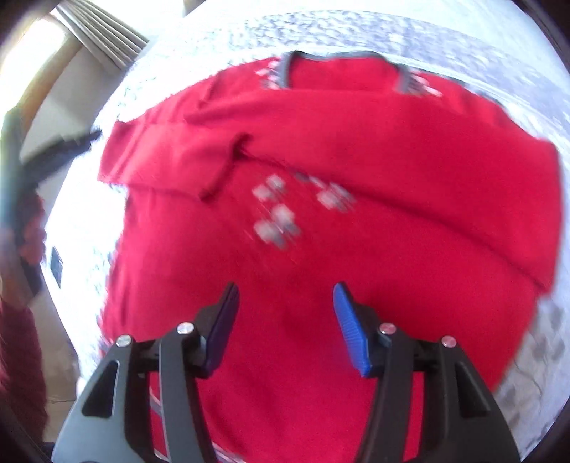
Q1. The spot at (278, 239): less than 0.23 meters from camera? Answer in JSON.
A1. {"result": true}

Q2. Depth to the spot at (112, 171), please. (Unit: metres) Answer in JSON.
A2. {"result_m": 0.257}

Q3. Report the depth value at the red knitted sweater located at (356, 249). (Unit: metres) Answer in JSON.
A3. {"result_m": 0.142}

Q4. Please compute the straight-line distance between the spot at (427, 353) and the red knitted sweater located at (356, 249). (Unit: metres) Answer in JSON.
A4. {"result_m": 0.087}

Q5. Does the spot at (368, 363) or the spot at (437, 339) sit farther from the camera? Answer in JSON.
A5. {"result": "spot at (437, 339)"}

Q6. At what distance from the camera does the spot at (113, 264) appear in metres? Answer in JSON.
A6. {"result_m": 0.220}

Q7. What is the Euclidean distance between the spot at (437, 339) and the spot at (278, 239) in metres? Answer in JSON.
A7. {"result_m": 0.137}

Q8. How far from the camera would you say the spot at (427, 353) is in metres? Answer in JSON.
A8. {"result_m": 0.064}

